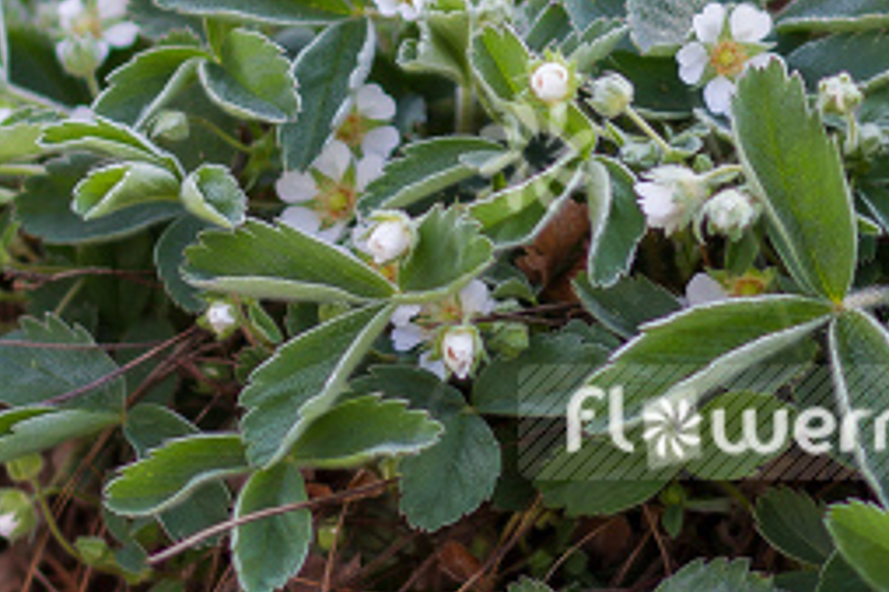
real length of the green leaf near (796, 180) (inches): 1.6
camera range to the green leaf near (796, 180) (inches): 22.4
